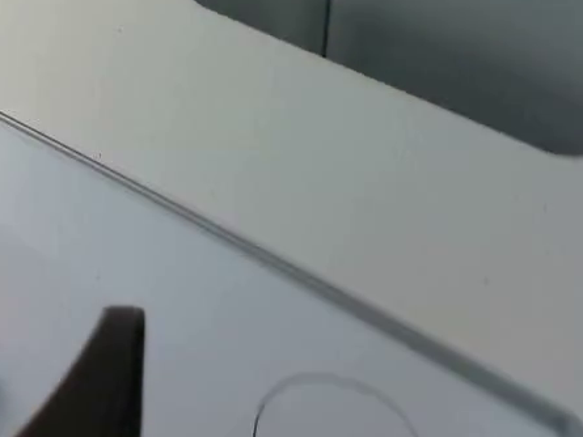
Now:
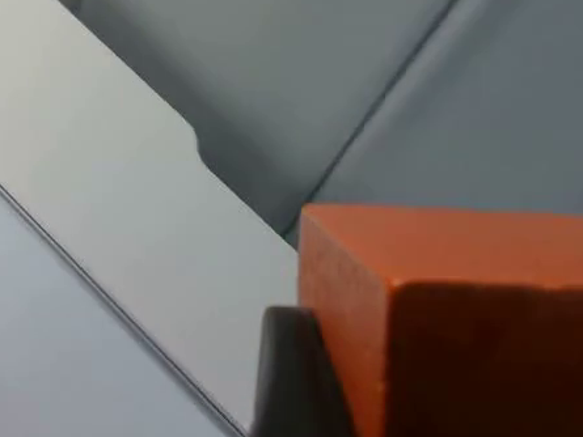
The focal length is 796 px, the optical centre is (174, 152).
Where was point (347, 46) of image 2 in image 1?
out of view
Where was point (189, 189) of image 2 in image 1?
[183, 29]
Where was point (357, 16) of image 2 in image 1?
out of view
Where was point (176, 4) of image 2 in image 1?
out of view
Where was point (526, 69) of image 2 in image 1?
out of view
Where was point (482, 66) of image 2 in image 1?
out of view
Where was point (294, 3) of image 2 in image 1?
out of view
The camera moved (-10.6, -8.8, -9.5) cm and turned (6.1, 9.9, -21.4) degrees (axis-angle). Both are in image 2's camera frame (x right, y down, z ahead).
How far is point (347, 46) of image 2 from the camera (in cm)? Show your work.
Same point in image 1: out of view, so can't triangulate
Depth by eye ≈ 76.2 cm
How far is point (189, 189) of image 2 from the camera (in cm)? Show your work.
Same point in image 1: (183, 29)
Lens distortion: small
Corrected for the turn = (183, 29) rotated by (-6.1, -9.9, 21.4) degrees = (77, 99)
Disparity in x = 77 - 189 = -112 px
Pixels from centre = 77 - 174 = -97 px
Depth = (focal length · move right - pixels from centre · move ahead) / disparity = (796 · (-10.6) - (-97) · (-9.5)) / (-112) = (-8437.6 - 921.5) / (-112) = -9359.1 / (-112) = 83.6 cm
